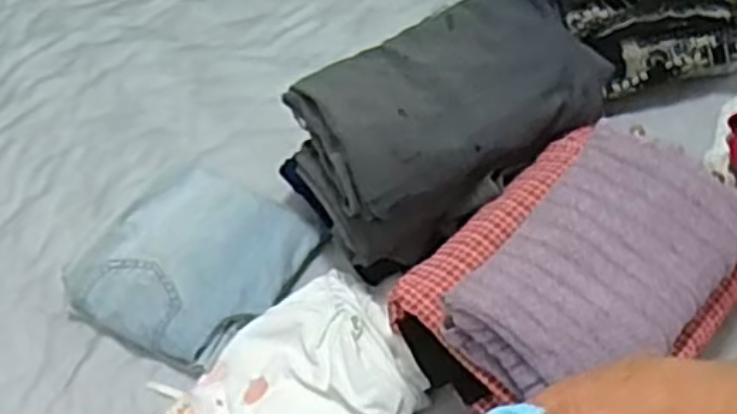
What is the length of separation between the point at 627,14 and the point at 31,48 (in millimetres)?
728

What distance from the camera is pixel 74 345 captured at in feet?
2.86

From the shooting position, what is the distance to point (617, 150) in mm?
709

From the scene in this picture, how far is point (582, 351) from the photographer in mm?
629

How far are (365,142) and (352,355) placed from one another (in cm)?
18.4

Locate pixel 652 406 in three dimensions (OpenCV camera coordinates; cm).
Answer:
(8.5, 6.0, 25.6)

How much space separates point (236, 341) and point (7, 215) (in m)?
0.32

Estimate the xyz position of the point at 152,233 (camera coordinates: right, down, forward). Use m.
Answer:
(-0.212, 0.026, 0.886)

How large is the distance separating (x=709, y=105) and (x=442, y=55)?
0.992ft

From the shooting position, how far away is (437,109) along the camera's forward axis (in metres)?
0.78

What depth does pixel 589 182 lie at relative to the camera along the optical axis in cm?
70.8

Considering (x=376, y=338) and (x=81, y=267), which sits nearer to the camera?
(x=376, y=338)

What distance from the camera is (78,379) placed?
854 millimetres

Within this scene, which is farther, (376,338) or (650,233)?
(376,338)

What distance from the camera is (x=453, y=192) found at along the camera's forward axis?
807 mm

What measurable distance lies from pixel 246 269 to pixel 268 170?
0.461 feet

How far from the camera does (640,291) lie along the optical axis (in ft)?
2.15

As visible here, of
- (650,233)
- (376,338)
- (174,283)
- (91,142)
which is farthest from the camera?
(91,142)

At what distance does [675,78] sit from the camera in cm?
89.3

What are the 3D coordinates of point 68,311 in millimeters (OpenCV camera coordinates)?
(-293, 102, 893)

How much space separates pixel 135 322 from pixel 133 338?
15mm

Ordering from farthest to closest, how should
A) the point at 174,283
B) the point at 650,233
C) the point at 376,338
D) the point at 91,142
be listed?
the point at 91,142 → the point at 174,283 → the point at 376,338 → the point at 650,233

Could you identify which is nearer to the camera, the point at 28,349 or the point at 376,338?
the point at 376,338
